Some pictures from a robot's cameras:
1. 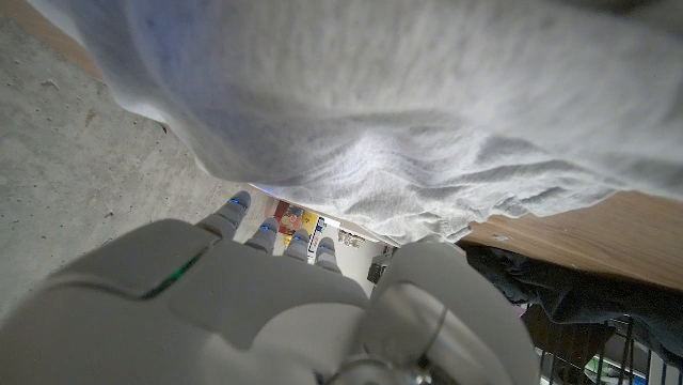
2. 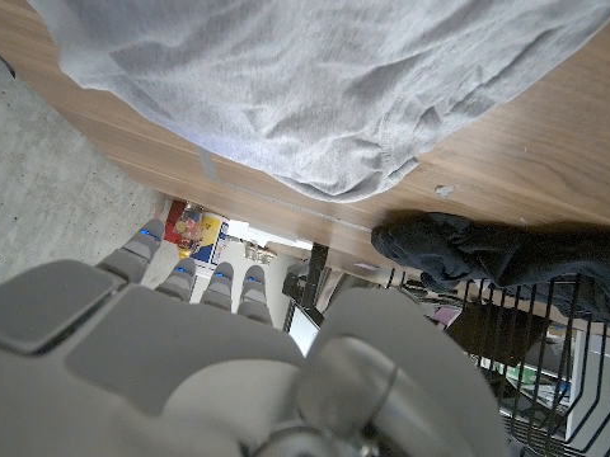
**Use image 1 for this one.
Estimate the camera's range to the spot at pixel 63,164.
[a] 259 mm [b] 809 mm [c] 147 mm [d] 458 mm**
a

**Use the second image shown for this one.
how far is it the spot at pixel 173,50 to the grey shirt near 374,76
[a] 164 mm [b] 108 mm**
b

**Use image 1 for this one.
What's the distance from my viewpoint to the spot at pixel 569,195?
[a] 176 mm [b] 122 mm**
b

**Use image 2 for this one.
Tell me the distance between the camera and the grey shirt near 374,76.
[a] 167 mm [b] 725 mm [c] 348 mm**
a

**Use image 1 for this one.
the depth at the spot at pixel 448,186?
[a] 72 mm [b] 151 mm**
b

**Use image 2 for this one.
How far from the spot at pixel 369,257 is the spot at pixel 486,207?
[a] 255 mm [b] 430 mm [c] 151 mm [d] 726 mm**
b

